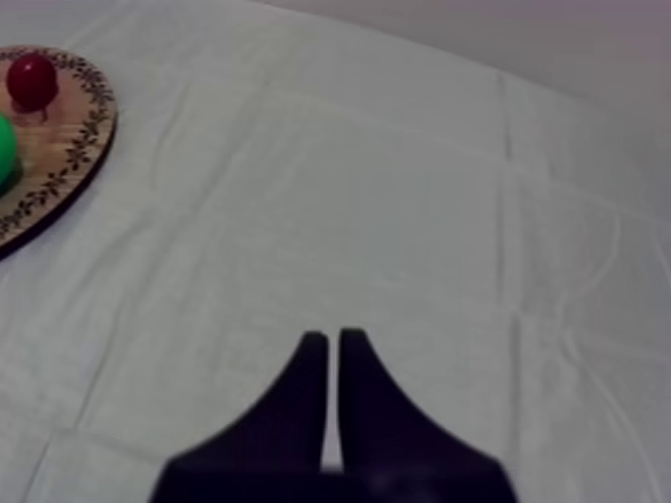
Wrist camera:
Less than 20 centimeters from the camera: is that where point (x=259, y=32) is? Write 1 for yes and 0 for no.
0
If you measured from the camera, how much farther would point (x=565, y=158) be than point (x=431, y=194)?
~8.3 centimeters
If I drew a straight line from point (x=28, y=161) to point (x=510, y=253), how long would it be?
~38.2 centimeters
